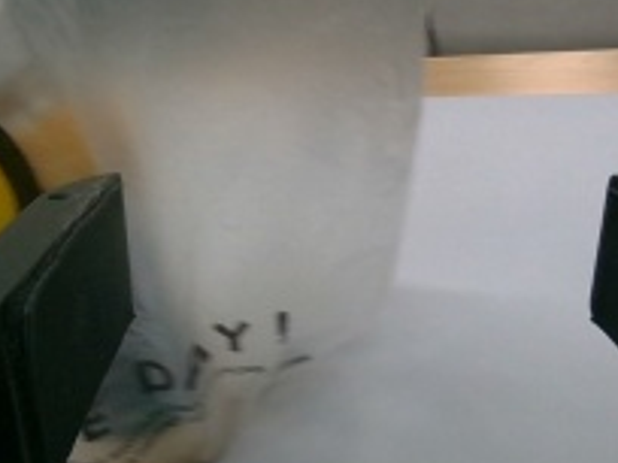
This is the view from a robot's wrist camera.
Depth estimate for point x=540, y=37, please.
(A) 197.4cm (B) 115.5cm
A
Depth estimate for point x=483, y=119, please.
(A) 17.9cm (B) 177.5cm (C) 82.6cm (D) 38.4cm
D
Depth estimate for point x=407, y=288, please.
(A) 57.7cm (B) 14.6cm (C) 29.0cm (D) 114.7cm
C
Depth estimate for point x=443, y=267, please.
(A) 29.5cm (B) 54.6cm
A
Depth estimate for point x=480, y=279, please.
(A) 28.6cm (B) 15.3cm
A
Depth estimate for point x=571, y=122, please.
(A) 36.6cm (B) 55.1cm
A
